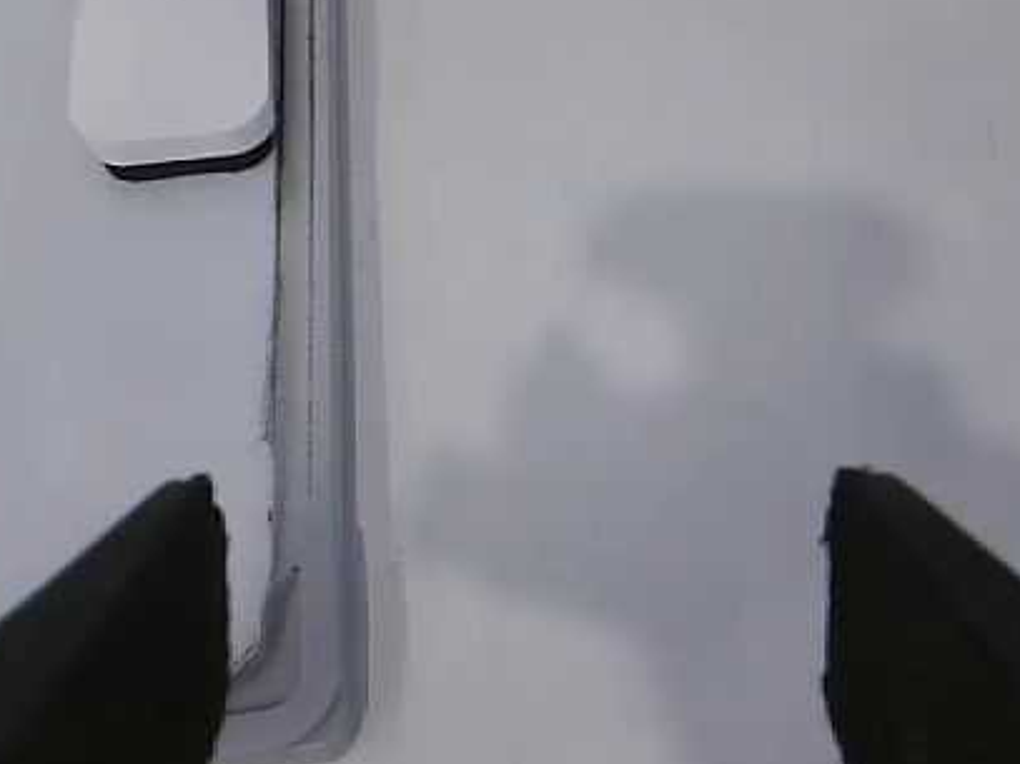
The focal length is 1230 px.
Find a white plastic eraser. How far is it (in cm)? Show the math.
Position in the image: (171, 66)
Opposite edges: (76, 25), (271, 25)
Size in pixels = 271 − 76 = 195 px
Physical size ≈ 6.2 cm
Depth = focal length × physical size ÷ size in pixels = 1230 × 6.2 ÷ 195 = 39.1 cm
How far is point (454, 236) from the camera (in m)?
0.39
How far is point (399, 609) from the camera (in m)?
0.32
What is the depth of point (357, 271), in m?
0.38
